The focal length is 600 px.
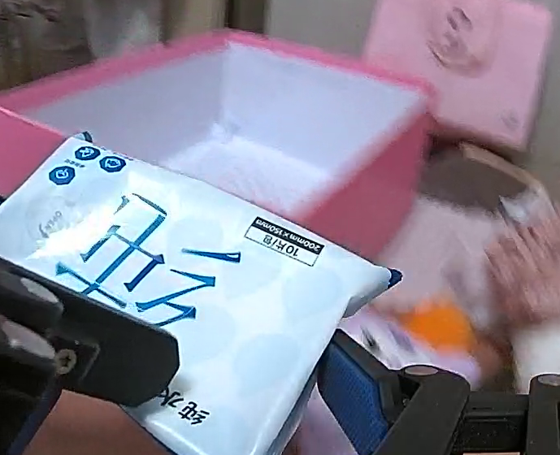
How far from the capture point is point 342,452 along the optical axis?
9.92 inches

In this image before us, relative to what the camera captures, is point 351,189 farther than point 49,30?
No

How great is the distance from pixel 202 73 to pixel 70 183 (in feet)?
1.27

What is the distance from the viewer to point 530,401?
9.4 cm

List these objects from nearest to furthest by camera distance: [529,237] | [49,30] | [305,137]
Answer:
[529,237]
[305,137]
[49,30]

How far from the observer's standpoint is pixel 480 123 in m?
1.00

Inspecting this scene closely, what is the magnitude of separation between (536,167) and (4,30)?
143.6 centimetres

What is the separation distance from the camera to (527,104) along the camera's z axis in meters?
0.97

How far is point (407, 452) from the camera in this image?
76 mm

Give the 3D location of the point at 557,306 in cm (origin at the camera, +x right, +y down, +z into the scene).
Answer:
(15.4, 4.3, 30.7)

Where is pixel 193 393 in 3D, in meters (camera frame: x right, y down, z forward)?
(-0.019, 0.038, 0.133)

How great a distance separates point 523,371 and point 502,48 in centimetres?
80.5

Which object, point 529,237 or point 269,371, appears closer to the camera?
point 269,371

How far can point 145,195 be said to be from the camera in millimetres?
168

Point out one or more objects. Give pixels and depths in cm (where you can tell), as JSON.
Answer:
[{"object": "box", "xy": [211, 119], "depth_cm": 57.7}, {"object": "pale purple plush", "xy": [342, 446]}]

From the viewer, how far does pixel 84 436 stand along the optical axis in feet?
0.89

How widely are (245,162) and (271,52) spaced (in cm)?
10.5

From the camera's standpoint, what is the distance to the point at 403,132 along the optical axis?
40.8cm
